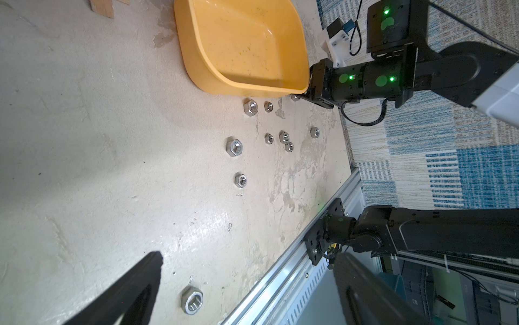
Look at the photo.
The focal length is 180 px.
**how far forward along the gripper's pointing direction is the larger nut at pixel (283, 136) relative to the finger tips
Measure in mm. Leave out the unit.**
290

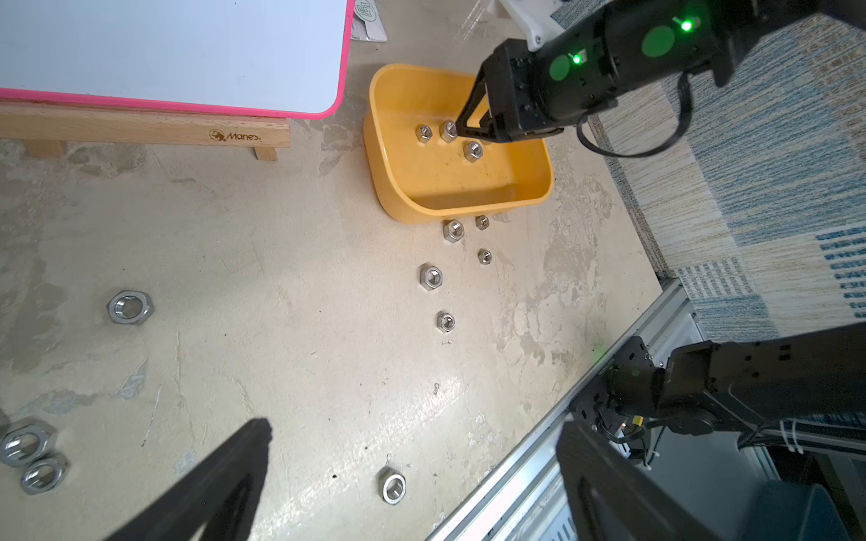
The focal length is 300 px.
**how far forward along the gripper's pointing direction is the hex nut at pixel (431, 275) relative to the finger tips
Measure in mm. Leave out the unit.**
252

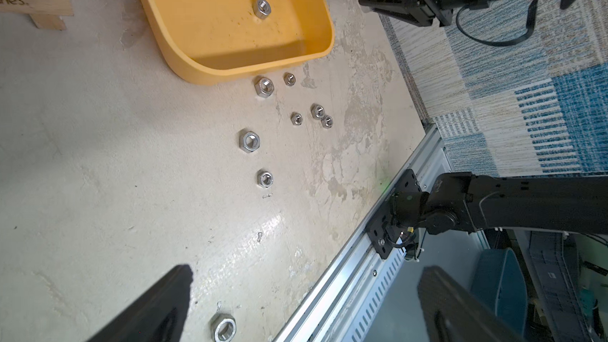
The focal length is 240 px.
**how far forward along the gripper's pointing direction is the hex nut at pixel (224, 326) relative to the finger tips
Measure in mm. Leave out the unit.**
86

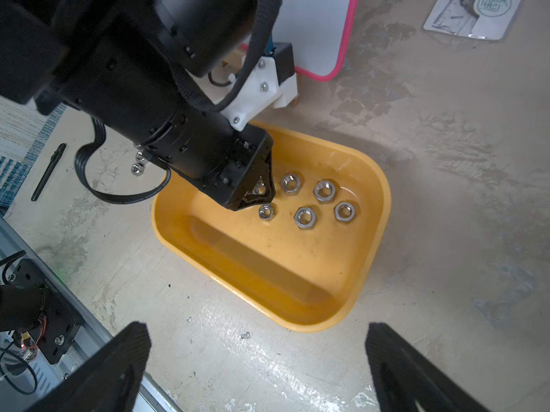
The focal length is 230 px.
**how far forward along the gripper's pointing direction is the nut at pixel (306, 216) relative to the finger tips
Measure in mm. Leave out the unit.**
187

